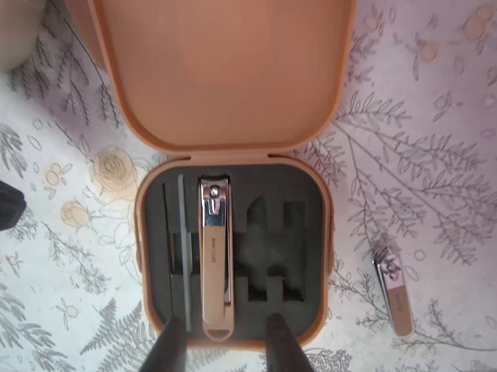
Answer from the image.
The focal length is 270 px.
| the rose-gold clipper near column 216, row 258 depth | 15.5cm |
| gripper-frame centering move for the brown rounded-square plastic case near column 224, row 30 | 0.1cm to the left / 9.1cm up |
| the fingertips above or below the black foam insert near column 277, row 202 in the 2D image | Below |
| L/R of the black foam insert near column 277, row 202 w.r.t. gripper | Right |
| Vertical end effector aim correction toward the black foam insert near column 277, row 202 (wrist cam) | Up |
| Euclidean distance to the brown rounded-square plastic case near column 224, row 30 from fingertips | 11.7cm |
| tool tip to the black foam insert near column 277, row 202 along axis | 6.8cm |
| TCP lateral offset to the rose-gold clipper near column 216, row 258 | 0.5cm to the left |
